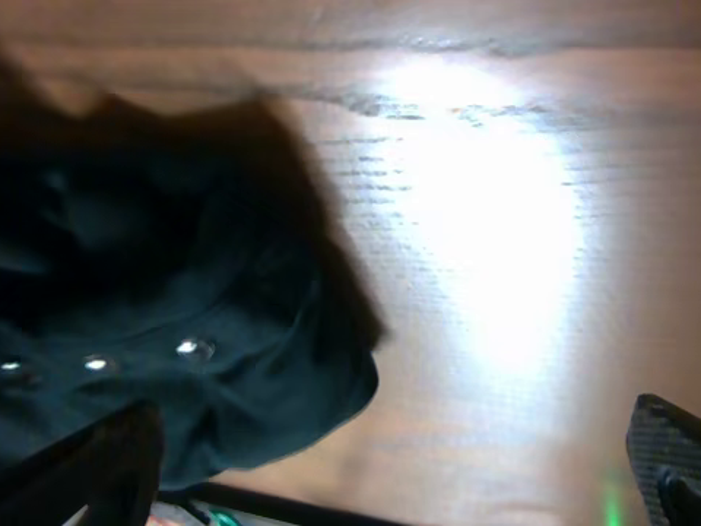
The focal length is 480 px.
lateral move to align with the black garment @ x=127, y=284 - 8.5 centimetres left
